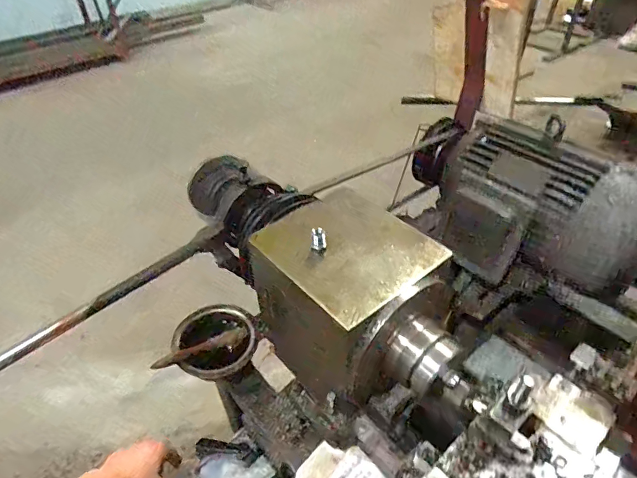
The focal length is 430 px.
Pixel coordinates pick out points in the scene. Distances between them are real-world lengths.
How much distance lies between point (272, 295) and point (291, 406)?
0.171 meters

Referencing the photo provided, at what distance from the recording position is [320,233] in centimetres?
45.8

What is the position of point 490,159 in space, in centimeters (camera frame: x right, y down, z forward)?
(26.4, -12.2, 66.8)

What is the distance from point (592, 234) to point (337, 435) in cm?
43.9

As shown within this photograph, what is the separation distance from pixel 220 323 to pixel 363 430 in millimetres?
310

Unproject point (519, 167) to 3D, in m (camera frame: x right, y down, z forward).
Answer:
(0.295, -0.104, 0.636)

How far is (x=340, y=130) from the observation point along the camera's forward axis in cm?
109.5

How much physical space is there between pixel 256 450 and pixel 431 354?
0.372 meters

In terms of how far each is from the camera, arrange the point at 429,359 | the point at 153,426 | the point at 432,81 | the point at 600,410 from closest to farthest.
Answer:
the point at 429,359, the point at 600,410, the point at 432,81, the point at 153,426

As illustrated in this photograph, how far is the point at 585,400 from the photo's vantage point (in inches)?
18.86

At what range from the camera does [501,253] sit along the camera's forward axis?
2.018 ft

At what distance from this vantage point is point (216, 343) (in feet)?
2.284

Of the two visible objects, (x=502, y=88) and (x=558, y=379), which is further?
(x=502, y=88)

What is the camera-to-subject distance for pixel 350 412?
516 mm

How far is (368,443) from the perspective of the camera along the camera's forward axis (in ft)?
1.613

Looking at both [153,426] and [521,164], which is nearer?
[521,164]

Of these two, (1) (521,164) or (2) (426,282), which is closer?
(2) (426,282)

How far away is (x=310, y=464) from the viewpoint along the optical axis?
592mm

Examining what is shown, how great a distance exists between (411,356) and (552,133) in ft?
1.381

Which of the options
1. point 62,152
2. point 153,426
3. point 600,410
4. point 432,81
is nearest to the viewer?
point 600,410

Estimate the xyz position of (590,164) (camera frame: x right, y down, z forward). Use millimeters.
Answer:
(371, -101, 592)

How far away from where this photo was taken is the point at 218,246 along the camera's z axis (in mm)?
640

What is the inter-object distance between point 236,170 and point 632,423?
0.637 m
